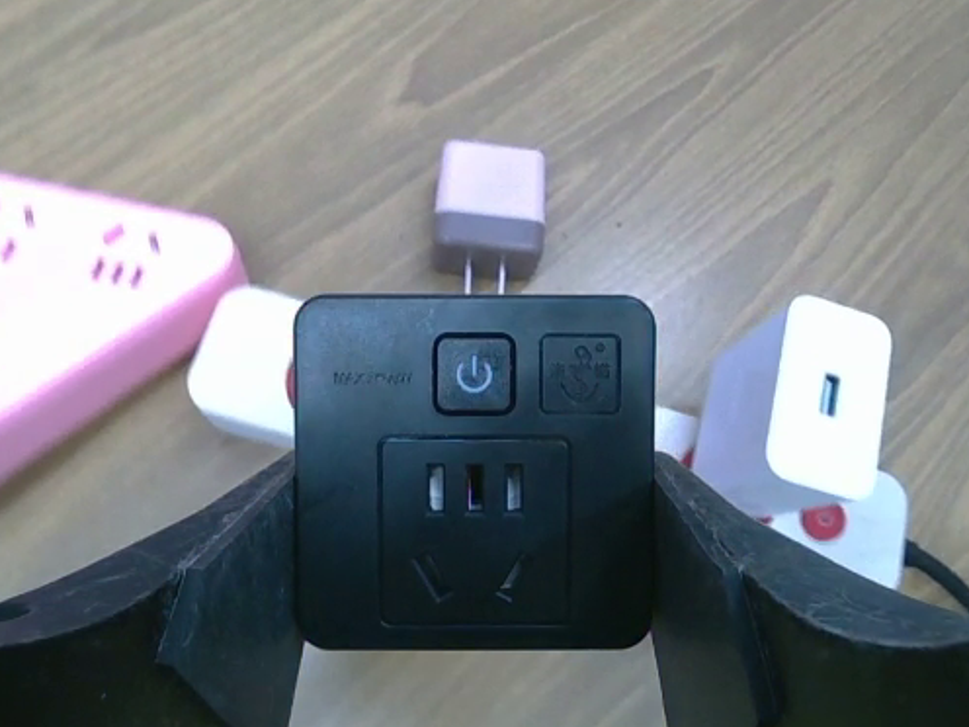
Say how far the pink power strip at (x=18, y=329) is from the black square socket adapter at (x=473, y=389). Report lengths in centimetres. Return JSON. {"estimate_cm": 18.4}
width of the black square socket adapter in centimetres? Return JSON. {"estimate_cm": 5.8}
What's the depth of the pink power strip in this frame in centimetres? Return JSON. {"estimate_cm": 23.5}
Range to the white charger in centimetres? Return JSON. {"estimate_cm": 20.8}
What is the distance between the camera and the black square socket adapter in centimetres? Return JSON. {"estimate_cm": 12.4}
